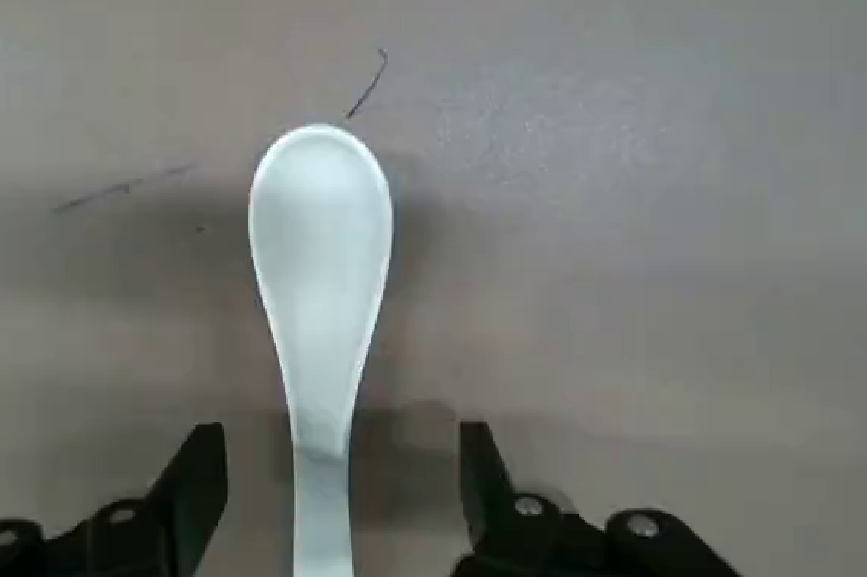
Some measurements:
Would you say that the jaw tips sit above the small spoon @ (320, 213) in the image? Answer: Nope.
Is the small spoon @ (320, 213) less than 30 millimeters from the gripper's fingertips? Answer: Nope.
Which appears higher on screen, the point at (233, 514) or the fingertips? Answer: The fingertips.
